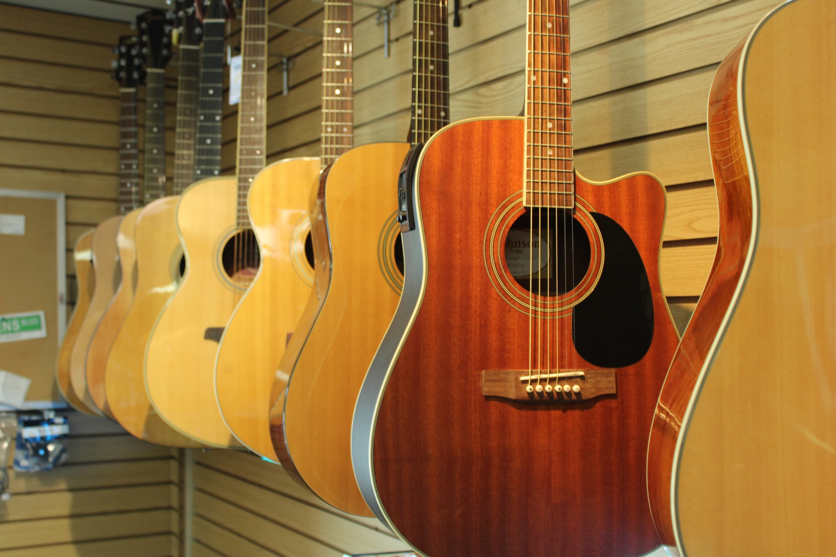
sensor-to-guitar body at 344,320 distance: 1.51 m
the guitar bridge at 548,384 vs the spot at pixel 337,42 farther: the spot at pixel 337,42
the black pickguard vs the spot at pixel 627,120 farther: the spot at pixel 627,120
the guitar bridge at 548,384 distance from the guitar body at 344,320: 0.34 m
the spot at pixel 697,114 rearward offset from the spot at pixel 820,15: 0.36 m
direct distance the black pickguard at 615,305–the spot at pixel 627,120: 0.36 m
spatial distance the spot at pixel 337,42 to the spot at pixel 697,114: 0.61 m
